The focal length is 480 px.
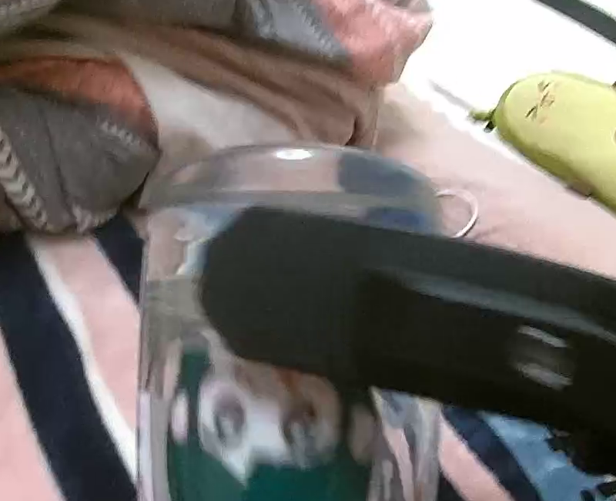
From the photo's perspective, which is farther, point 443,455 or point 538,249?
point 538,249

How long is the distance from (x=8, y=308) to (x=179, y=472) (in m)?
0.177

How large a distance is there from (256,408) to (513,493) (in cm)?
22.7

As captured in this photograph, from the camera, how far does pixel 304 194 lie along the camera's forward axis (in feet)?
0.273

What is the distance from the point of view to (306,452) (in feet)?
0.221

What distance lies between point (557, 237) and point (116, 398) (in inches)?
14.36

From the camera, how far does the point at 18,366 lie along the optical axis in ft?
0.565

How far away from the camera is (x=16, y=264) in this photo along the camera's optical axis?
224 millimetres

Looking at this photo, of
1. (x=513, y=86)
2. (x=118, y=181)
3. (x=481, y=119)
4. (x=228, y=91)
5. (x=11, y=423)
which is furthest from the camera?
(x=481, y=119)

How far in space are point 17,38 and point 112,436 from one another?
24.1cm

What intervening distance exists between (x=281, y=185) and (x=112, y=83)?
214mm

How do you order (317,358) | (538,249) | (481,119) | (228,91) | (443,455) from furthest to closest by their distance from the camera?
(481,119) > (538,249) > (228,91) > (443,455) > (317,358)

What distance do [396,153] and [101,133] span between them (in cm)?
28.5

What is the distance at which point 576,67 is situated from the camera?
684 mm

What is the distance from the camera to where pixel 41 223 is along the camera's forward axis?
0.788 feet

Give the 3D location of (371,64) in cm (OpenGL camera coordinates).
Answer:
(5.2, 15.5, -36.5)

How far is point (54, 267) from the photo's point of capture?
0.767ft

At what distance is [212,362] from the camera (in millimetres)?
72

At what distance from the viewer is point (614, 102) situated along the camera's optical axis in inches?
21.61

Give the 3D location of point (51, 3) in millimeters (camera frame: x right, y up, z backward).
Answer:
(-123, 135, -191)

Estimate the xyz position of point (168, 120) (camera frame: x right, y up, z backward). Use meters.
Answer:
(-0.080, 0.080, -0.264)

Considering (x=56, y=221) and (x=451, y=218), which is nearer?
(x=56, y=221)

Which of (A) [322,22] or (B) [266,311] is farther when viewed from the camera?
(A) [322,22]
